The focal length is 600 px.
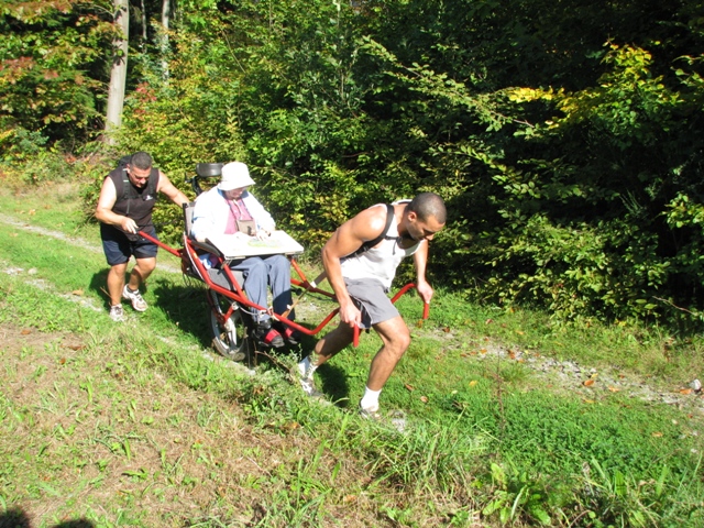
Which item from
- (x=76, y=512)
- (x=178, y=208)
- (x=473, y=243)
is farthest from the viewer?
(x=178, y=208)

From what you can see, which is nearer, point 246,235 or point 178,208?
point 246,235

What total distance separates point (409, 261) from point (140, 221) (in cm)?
345

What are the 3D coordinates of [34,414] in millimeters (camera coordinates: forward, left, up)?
(4227, 2223, -1052)

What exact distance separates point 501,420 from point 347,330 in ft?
4.52

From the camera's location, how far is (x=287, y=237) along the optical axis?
5688 mm

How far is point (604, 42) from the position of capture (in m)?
6.62

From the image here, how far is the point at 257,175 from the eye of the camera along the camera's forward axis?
9.98 m

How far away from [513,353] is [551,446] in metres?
1.79

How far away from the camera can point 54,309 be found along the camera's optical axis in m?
6.30

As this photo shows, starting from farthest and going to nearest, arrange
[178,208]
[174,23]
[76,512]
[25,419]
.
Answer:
1. [174,23]
2. [178,208]
3. [25,419]
4. [76,512]

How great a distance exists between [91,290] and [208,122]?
4.37m

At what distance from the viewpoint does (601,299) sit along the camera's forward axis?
252 inches

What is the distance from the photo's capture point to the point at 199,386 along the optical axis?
4.63 m

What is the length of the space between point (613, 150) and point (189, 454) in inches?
201

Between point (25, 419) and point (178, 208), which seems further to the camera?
point (178, 208)

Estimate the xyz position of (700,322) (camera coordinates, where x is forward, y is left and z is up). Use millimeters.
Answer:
(5824, -3361, -568)

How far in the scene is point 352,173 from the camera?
8.64 metres

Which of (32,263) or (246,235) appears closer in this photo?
(246,235)

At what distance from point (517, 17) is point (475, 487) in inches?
239

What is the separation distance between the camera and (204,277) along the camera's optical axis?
5395 mm

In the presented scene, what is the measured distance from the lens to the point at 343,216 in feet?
28.8

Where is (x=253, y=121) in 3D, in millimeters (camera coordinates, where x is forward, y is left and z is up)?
(10219, 1667, 2413)
